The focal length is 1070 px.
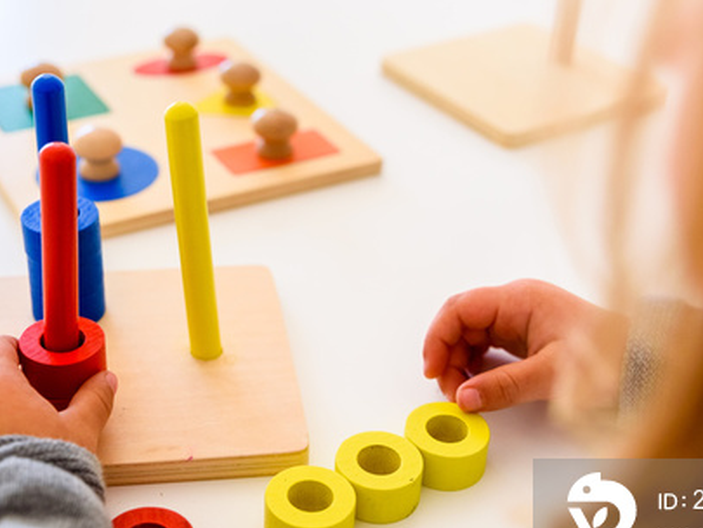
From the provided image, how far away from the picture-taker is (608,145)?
444mm

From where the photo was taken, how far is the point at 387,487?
577mm

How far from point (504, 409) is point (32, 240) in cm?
31

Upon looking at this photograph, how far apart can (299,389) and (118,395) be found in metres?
0.11

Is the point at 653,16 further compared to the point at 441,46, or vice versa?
the point at 441,46

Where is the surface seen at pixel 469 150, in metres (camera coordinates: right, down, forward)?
(0.11, -0.10, 1.00)

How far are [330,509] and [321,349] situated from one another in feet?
0.57

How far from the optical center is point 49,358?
59 centimetres

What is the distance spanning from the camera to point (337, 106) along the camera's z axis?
1.06 meters

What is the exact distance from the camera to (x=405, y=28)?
1217mm

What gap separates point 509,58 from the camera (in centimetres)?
115

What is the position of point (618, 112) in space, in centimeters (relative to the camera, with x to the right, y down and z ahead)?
(10, -6, 43)

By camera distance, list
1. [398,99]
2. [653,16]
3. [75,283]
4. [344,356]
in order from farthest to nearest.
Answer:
1. [398,99]
2. [344,356]
3. [75,283]
4. [653,16]

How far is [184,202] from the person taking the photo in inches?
24.4

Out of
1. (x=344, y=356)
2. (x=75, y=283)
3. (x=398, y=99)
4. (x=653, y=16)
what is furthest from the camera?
(x=398, y=99)

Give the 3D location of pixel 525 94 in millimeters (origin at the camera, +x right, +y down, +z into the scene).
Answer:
(169, -166, 1068)

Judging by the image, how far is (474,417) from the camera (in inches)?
25.2

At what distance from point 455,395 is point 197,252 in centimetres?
18

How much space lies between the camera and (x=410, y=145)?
3.28ft

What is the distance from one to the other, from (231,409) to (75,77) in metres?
0.53

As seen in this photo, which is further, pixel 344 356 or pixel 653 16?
pixel 344 356

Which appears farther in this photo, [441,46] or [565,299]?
[441,46]

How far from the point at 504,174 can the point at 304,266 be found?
24 cm
